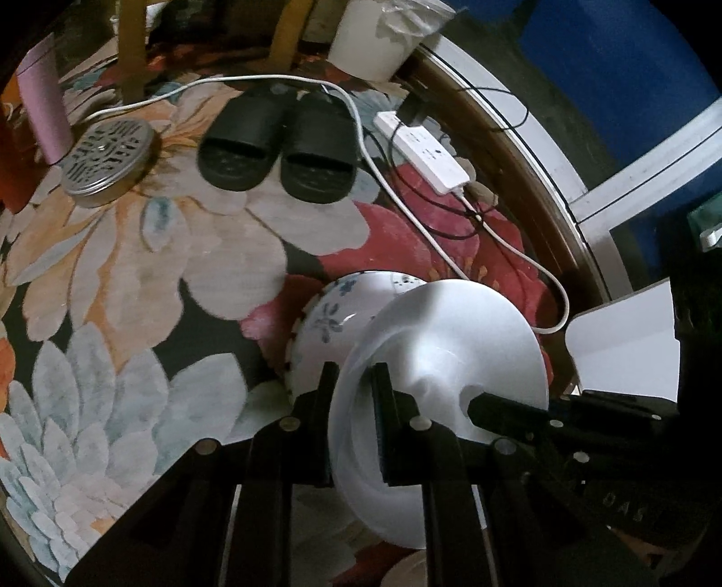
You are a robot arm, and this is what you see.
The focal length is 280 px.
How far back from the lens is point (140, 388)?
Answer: 184 millimetres from the camera.
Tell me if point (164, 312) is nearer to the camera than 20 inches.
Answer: Yes.
